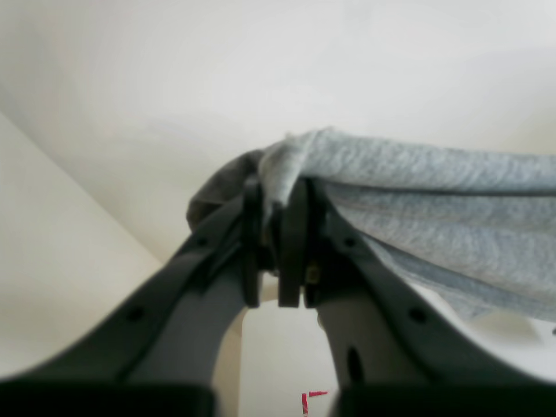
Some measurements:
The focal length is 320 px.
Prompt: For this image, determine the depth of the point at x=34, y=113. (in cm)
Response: Roughly 53.0 centimetres.

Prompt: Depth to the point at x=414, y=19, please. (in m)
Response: 0.405 metres.

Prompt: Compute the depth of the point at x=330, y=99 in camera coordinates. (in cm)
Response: 48.1 centimetres, roughly.

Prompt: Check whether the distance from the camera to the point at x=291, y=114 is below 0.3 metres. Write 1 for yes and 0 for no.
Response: 0

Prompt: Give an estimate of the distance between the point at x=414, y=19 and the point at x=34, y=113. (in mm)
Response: Somewhere around 605 millimetres.

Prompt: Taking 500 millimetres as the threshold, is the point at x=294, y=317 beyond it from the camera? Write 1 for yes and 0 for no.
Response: 1

